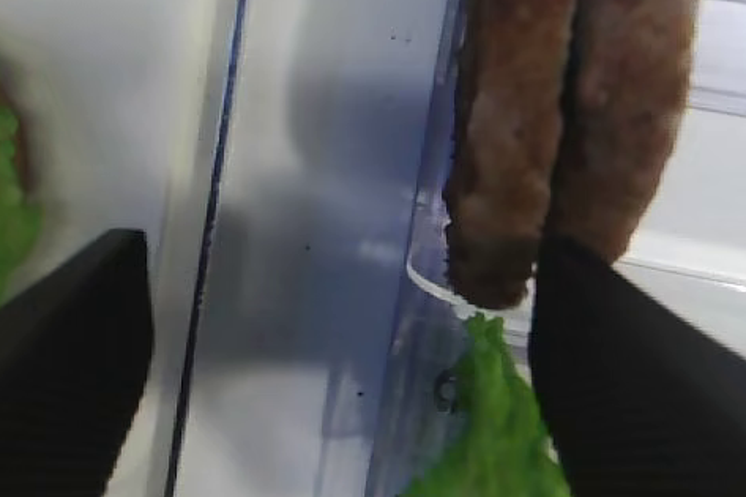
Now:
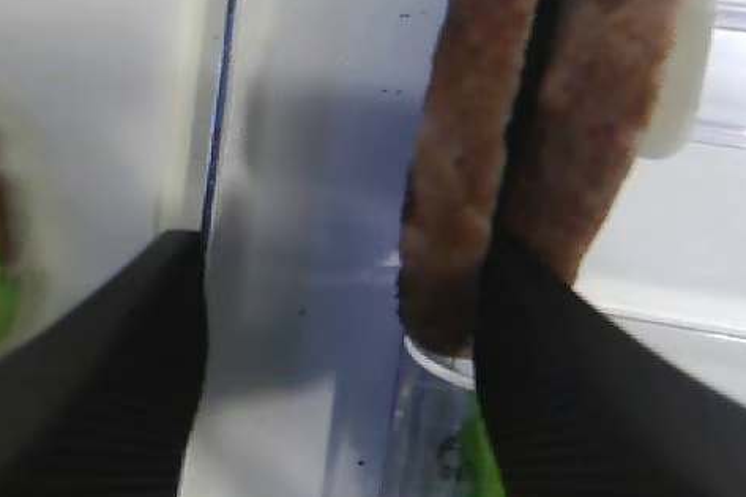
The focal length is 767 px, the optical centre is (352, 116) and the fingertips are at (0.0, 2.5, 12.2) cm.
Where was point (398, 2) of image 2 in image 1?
out of view
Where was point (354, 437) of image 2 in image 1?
[355, 372]
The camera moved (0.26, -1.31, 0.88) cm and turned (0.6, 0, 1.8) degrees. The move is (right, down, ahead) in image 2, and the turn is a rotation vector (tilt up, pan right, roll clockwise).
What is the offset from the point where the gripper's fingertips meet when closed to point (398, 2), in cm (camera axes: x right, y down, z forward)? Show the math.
Match in image 1: out of view, so can't triangulate
Depth ≈ 20.0 cm
Right of the camera = (x - centre x) · depth / focal length = (398 - 352) · 20.0 / 767 = 1.2 cm
Down from the camera = (y - centre y) · depth / focal length = (2 - 116) · 20.0 / 767 = -3.0 cm
From the fingertips = (right, down, depth) - fingertips = (1.2, -3.0, 20.0) - (0.0, 2.5, 12.2) = (1.2, -5.5, 7.8) cm
Between the fingers? no
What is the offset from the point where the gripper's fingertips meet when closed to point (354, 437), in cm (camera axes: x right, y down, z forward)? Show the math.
Match in image 1: (355, 372)
Lens distortion: small
With the camera's turn undone = (355, 372) rotated by (-0.6, 0, -1.8) degrees = (363, 381)
Shift in y = 381 - 437 = -56 px
Pixels from centre = 381 - 116 = 265 px
Depth = (focal length · move down - pixels from centre · move ahead) / shift = (767 · (-1.31) - 265 · 0.88) / (-56) = (-1004.77 - 233.2) / (-56) = -1237.97 / (-56) = 22.1 cm
Right of the camera = (x - centre x) · depth / focal length = (354 - 352) · 22.1 / 767 = 0.1 cm
Down from the camera = (y - centre y) · depth / focal length = (437 - 116) · 22.1 / 767 = 9.2 cm
From the fingertips = (right, down, depth) - fingertips = (0.1, 9.2, 22.1) - (0.0, 2.5, 12.2) = (0.1, 6.7, 9.9) cm
Between the fingers? no
